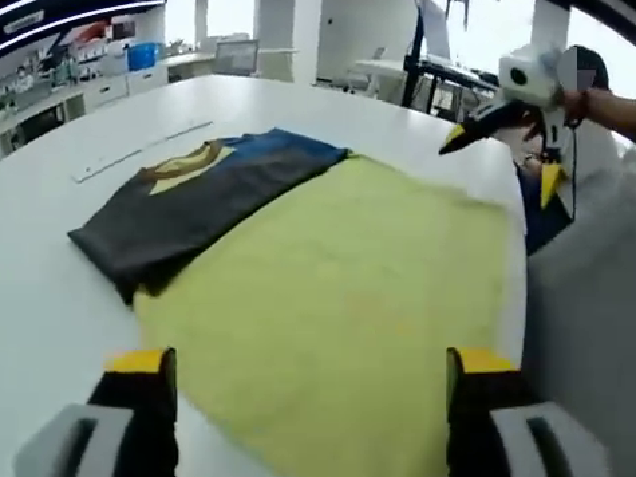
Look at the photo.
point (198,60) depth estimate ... 230.0 cm
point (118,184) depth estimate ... 31.7 cm
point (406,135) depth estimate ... 51.9 cm
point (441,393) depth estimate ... 15.3 cm
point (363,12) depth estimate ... 380.6 cm
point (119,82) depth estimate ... 160.9 cm
